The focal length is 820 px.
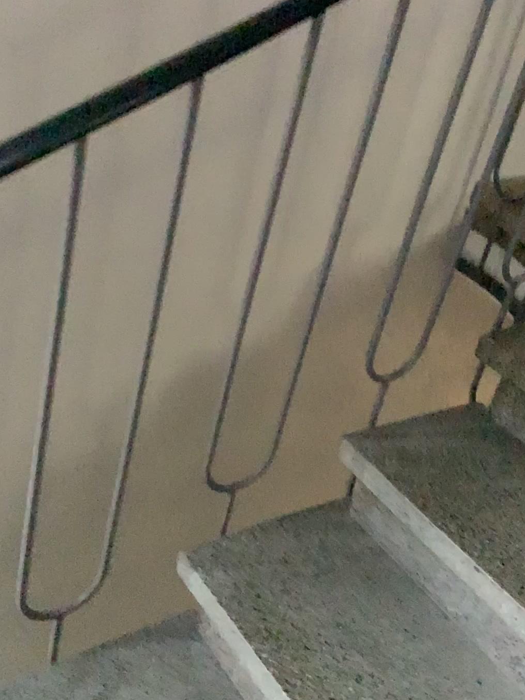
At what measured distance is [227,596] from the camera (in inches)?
52.1

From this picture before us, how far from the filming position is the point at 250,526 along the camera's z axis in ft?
5.02

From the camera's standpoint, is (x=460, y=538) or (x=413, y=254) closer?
(x=460, y=538)

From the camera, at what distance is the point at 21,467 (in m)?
1.62

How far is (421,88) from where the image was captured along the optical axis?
6.06ft

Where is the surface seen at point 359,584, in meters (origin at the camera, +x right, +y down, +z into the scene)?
(0.16, 0.40, 1.39)

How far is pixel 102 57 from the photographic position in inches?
49.9

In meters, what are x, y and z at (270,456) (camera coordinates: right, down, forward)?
(0.01, 0.20, 1.52)

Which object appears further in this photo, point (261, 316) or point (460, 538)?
point (261, 316)

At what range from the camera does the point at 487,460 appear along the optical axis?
4.93 feet

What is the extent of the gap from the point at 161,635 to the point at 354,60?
3.98 feet

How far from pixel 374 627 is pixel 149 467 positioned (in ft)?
2.52

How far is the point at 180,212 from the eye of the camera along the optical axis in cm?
158

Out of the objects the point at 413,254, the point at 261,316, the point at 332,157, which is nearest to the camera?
the point at 332,157

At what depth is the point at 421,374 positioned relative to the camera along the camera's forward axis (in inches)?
104

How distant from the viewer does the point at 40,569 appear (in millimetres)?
1759

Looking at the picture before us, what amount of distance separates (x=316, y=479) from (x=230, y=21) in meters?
1.36

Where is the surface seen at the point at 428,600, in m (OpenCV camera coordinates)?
(0.28, 0.42, 1.39)

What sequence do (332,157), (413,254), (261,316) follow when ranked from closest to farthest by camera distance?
(332,157), (261,316), (413,254)

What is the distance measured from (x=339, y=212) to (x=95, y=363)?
560mm

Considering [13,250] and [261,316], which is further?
[261,316]

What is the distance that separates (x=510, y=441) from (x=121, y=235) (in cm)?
84

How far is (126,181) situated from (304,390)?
37.5 inches
